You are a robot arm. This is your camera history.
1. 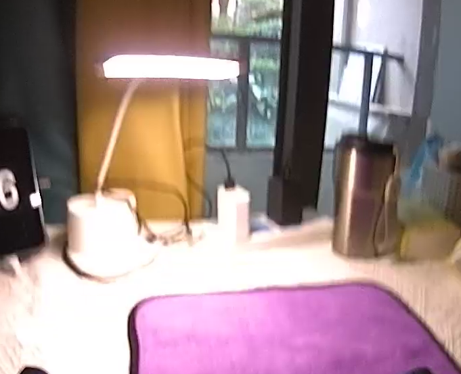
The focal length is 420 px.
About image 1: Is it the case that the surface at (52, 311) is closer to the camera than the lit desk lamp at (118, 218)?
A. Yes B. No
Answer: A
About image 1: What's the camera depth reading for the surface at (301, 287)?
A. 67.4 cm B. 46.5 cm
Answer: B
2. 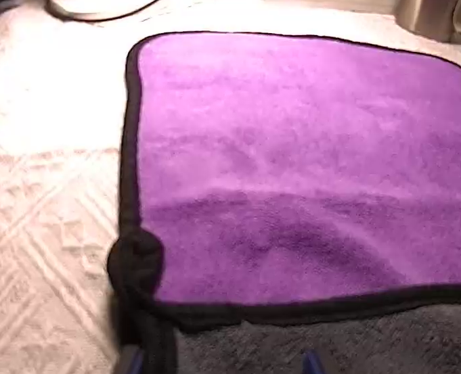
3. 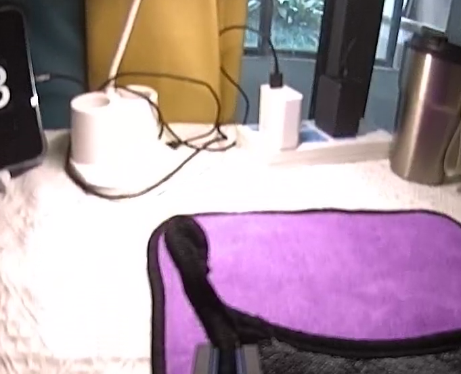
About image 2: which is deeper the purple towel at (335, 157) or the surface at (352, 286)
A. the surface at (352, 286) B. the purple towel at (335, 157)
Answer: B
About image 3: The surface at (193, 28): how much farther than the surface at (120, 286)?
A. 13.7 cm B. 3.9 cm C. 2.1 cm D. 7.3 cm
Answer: A
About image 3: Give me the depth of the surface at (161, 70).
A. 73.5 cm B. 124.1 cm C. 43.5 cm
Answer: C
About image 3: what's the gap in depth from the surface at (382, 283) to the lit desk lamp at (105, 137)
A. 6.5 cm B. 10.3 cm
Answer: B
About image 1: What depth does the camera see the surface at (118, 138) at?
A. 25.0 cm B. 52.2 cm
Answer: B
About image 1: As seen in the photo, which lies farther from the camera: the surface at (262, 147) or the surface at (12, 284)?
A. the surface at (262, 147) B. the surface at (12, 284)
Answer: A
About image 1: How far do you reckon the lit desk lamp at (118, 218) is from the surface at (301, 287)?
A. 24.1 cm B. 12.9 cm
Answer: A
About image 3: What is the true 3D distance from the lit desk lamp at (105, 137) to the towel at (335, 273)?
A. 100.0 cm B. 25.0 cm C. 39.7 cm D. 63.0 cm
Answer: B
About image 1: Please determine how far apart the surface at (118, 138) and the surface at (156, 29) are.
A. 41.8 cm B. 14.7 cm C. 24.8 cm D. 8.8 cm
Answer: B
